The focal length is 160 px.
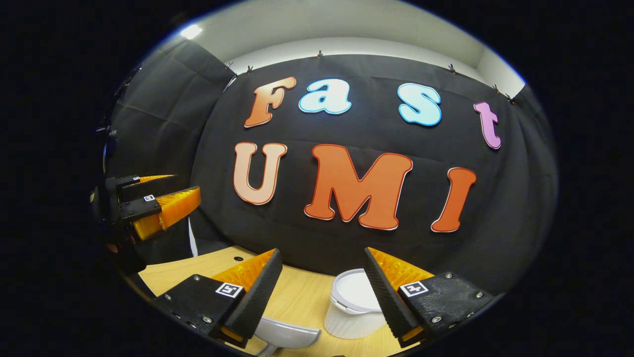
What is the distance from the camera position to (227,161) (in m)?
0.62

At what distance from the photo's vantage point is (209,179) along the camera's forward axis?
661 mm

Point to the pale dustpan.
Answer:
(287, 334)

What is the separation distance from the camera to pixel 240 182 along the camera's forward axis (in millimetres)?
590

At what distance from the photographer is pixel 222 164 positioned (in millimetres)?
629

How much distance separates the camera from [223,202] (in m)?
0.64

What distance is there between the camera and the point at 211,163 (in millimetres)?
652

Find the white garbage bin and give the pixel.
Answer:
(354,304)
